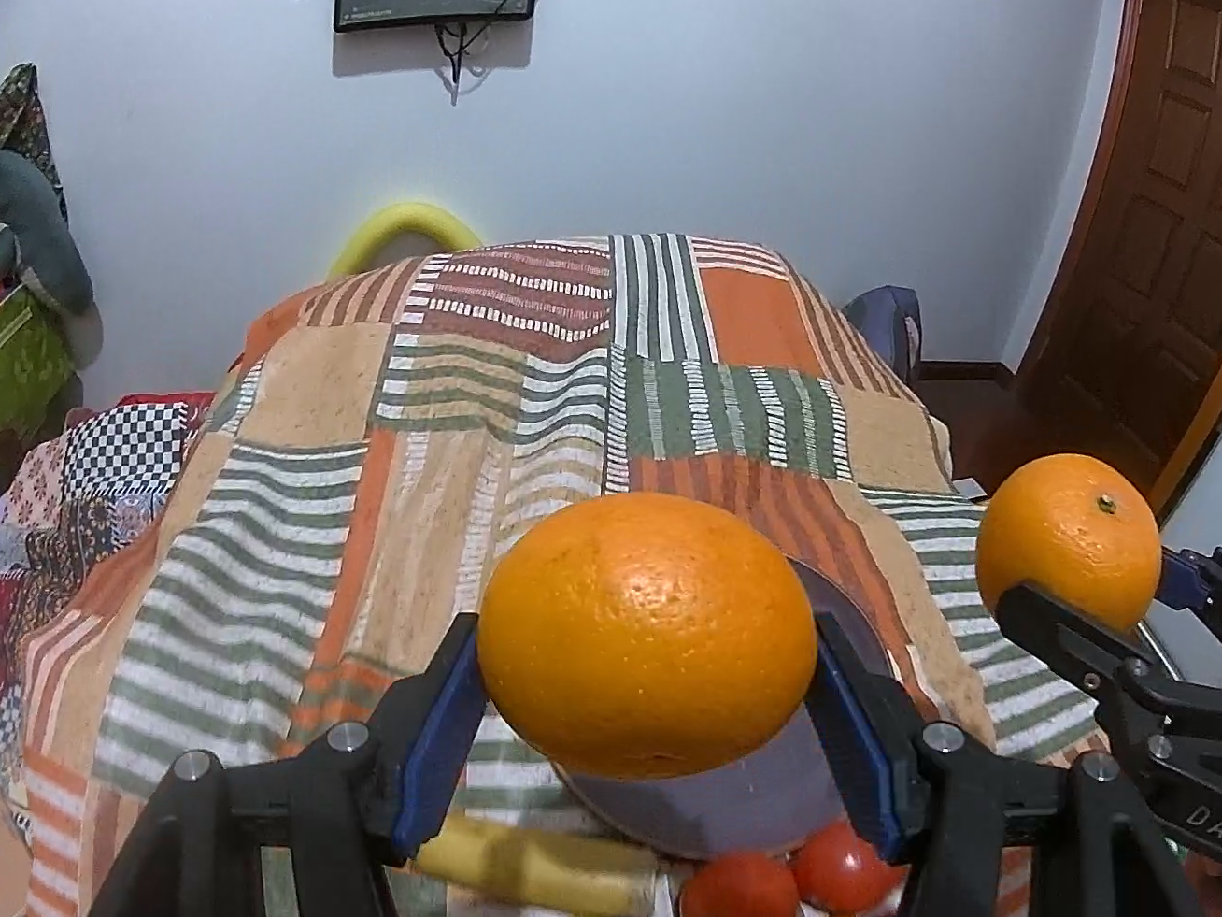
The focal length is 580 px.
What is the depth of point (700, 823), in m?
0.235
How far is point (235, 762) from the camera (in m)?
0.209
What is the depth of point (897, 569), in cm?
37.3
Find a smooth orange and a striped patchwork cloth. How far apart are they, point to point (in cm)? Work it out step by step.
Smooth orange: at (648, 641), depth ≈ 8.8 cm
Striped patchwork cloth: at (400, 418), depth ≈ 41.5 cm
Offset in the image plane ≈ 20.6 cm
Depth offset = 41.5 − 8.8 = 32.7 cm
Straight-line distance = √(offset in the image plane² + depth offset²) = √(20.6² + 32.7²) = 38.6 cm
